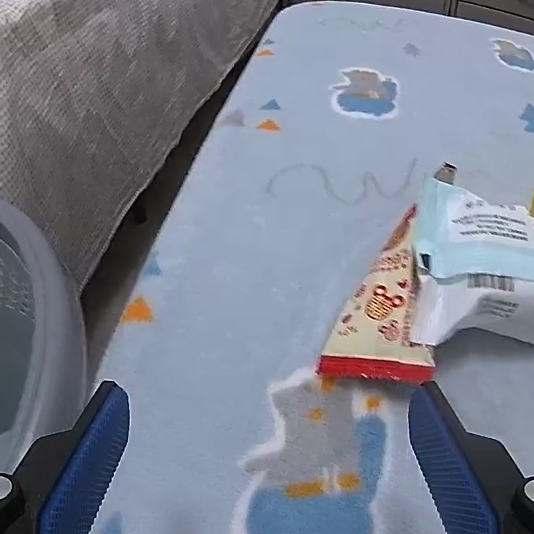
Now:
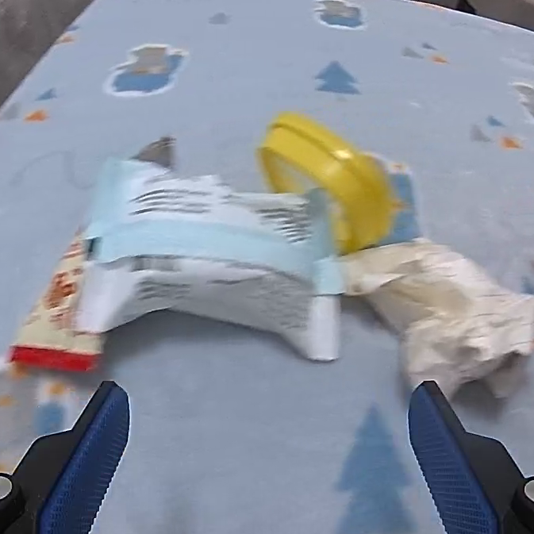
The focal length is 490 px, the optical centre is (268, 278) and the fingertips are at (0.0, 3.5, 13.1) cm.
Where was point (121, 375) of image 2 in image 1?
[440, 387]
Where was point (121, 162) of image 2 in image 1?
[438, 183]
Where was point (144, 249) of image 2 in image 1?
[480, 268]
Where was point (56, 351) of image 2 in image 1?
[388, 362]
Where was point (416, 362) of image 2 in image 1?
out of view
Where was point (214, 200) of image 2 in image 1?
[530, 229]
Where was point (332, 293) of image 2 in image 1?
out of view
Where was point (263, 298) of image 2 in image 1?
out of view
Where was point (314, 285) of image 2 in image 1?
out of view
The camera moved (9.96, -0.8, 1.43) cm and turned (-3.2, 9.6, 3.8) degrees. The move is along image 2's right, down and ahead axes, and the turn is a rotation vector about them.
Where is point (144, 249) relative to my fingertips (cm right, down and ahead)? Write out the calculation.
Match in image 1: (480, 268)
Lens distortion: too large to triangulate
Depth: about 17.6 cm
Right of the camera: about -4.6 cm
Down from the camera: about -1.1 cm
From the fingertips = (right, down, depth) - fingertips = (-4.6, -1.1, 17.6) - (0.0, 3.5, 13.1) = (-4.6, -4.6, 4.5) cm
Would closing now pinch that exact spot? no
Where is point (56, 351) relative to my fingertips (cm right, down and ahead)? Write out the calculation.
Match in image 1: (388, 362)
Lens distortion: too large to triangulate
Depth: about 17.8 cm
Right of the camera: about -8.3 cm
Down from the camera: about 2.8 cm
From the fingertips = (right, down, depth) - fingertips = (-8.3, 2.8, 17.8) - (0.0, 3.5, 13.1) = (-8.3, -0.7, 4.7) cm
Would closing now pinch that exact spot? no
